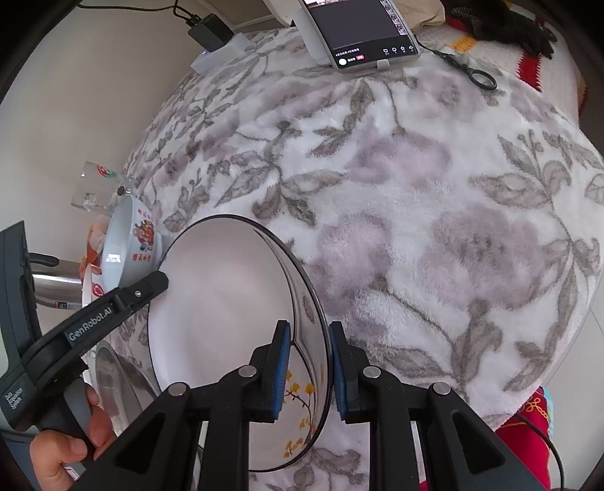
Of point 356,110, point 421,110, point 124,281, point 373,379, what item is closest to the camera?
point 373,379

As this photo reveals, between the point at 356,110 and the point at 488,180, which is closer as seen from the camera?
the point at 488,180

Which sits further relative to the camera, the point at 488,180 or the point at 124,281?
the point at 124,281

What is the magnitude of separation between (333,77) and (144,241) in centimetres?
23.0

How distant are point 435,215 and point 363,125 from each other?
8.0 cm

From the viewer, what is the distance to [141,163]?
12.34 inches

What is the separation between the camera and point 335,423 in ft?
0.393

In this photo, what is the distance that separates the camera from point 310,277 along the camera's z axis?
0.140 metres

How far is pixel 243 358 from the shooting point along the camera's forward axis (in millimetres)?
148

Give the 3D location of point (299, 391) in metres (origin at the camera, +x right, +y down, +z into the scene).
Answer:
(-0.004, 0.073, 0.121)

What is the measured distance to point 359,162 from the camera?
134mm

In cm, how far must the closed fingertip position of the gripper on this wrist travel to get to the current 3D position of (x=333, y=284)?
3.0

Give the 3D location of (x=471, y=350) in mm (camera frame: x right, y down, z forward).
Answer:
(87, 44, 94)

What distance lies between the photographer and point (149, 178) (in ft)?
0.910

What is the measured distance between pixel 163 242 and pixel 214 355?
0.147 m

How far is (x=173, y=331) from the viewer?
0.571ft

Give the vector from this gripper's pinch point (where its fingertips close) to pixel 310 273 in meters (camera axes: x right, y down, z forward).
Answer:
(0.002, -0.032, 0.011)

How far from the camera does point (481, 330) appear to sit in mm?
93

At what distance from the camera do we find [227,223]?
142 millimetres

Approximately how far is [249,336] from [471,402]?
14.5cm

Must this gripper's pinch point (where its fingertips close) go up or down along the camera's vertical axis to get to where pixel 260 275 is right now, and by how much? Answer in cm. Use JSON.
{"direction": "up", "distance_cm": 3.0}

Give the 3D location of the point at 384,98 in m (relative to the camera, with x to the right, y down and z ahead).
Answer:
(0.057, -0.123, 0.131)

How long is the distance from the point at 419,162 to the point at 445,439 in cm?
13.7

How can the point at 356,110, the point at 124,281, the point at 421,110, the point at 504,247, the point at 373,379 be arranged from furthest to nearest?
the point at 124,281 > the point at 356,110 > the point at 421,110 > the point at 504,247 > the point at 373,379

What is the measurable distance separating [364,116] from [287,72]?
0.398 ft

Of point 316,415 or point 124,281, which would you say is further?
point 124,281

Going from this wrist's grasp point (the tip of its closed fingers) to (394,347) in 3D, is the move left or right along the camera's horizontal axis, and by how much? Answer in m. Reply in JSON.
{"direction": "right", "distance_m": 0.046}
